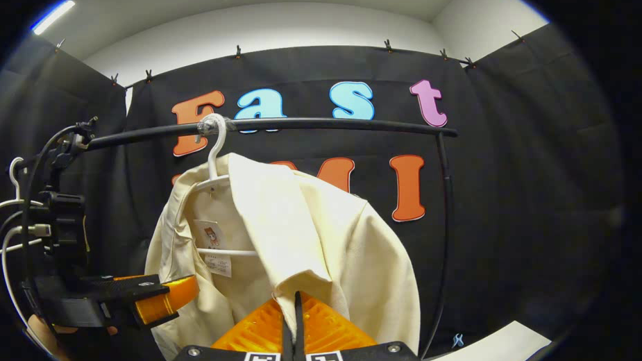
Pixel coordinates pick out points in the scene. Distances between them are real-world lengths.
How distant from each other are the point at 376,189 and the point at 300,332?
2.903 feet

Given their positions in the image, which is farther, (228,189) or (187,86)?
(187,86)

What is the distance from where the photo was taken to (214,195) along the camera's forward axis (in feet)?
0.90

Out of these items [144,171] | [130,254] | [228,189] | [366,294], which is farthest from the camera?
[144,171]

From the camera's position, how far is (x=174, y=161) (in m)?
0.92

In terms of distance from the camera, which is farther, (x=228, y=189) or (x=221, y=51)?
(x=221, y=51)

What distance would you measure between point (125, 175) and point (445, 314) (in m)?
1.96

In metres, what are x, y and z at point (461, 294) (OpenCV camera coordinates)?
(0.826, 0.694, 0.901)

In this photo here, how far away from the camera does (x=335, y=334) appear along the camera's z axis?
0.08 meters

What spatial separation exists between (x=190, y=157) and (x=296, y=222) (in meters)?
0.97

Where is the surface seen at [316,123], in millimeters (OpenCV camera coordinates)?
(-5, -97, 325)

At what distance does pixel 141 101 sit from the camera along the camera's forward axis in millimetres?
926

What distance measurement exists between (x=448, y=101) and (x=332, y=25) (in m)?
0.88

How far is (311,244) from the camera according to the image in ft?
0.54

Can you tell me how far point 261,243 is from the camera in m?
0.15

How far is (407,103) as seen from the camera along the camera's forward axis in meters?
0.99

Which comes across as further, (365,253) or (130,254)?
(130,254)

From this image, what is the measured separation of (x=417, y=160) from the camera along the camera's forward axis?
0.96 metres

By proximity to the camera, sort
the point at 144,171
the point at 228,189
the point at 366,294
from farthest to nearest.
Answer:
the point at 144,171, the point at 228,189, the point at 366,294

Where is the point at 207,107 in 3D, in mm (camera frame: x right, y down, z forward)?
(-551, -424, 952)

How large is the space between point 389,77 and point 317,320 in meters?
1.20

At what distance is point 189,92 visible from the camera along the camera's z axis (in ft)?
3.14

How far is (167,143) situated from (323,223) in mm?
1113
